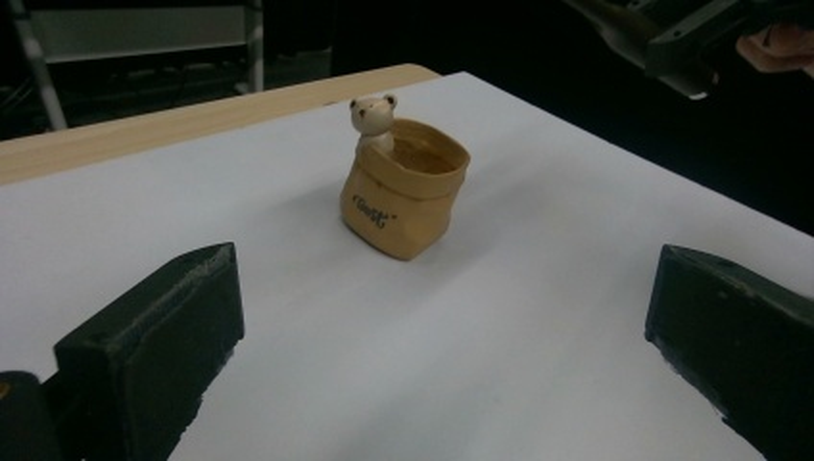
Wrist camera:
In camera coordinates, the cup at pixel (x=406, y=196) has a depth of 27.2 centimeters.
The cup at pixel (x=406, y=196) has a width of 7.4 centimeters.
